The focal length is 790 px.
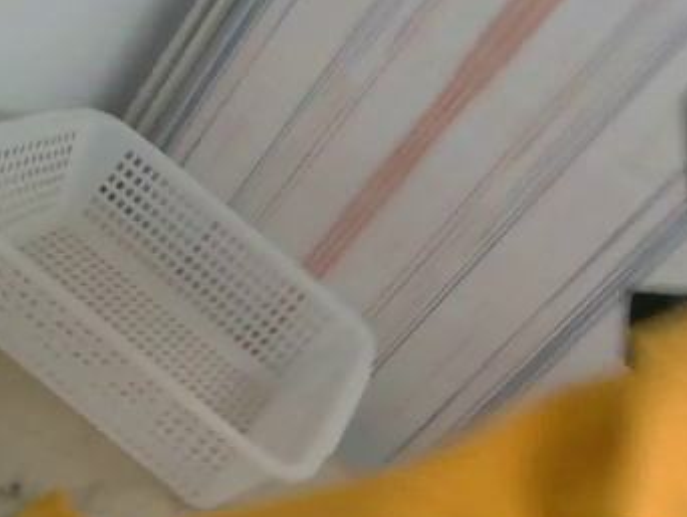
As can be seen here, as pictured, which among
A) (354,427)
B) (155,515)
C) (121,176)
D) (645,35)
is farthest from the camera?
(354,427)

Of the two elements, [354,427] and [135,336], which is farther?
[354,427]

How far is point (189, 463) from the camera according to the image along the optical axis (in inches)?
21.58

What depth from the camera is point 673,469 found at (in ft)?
0.45

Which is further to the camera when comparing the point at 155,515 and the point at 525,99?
the point at 525,99

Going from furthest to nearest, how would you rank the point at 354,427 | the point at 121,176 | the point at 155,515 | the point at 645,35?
the point at 354,427
the point at 121,176
the point at 645,35
the point at 155,515

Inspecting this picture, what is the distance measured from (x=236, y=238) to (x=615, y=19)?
38.9cm

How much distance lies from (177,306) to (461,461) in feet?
2.10

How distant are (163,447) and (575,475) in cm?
46.1

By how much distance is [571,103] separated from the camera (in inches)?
27.54

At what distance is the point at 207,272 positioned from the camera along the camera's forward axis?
2.470 feet

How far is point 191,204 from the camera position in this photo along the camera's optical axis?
0.74 metres

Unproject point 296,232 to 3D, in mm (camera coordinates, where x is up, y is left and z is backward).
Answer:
(27, 50, -825)

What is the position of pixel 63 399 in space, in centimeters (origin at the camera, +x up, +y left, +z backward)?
(-10.4, 20.8, -57.5)

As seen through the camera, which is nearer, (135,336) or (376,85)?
(135,336)

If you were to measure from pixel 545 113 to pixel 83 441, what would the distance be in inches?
18.79

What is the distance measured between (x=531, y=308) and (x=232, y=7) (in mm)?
427

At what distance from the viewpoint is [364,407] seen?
814 millimetres

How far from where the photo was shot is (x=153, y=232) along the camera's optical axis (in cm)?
75.1

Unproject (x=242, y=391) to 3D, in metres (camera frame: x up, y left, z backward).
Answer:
(-0.124, 0.094, -0.727)

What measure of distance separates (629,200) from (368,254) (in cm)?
25.3

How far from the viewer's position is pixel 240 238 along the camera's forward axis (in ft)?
2.43

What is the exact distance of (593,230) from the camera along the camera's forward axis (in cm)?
70.3
